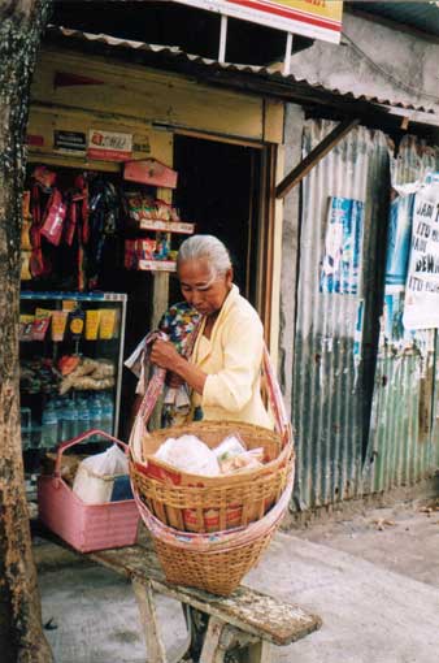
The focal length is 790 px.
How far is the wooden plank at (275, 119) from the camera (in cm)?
632.4
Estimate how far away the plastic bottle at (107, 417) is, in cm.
578.5
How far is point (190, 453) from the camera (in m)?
3.115
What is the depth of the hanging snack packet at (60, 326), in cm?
548.8
